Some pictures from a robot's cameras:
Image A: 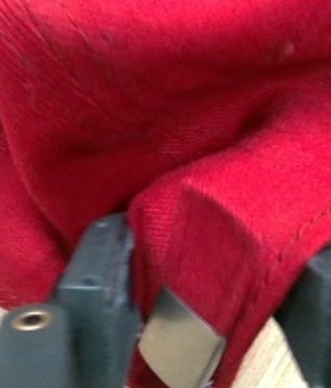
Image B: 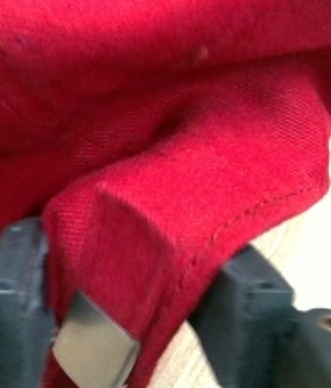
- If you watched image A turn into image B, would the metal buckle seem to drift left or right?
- Left.
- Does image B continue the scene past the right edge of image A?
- Yes.
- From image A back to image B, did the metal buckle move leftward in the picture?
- Yes.
